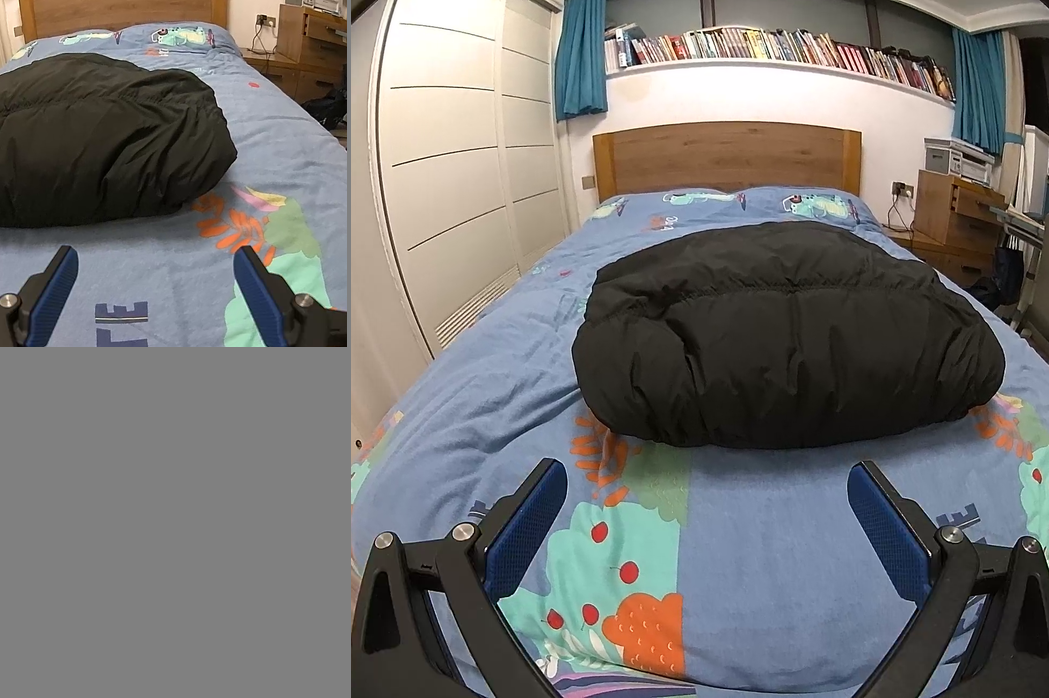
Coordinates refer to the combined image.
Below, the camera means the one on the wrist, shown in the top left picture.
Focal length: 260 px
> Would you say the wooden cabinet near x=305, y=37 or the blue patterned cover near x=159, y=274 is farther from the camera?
The wooden cabinet, I'd say.
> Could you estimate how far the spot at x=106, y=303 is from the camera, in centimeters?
25.7 centimeters, roughly.
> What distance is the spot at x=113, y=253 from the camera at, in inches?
That's 12.1 inches.
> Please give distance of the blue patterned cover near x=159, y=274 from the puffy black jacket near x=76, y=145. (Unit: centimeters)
Looks like 18.3 centimeters.
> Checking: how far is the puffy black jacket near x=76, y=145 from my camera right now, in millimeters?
That's 288 millimeters.
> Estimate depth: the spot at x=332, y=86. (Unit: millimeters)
1602 millimeters.
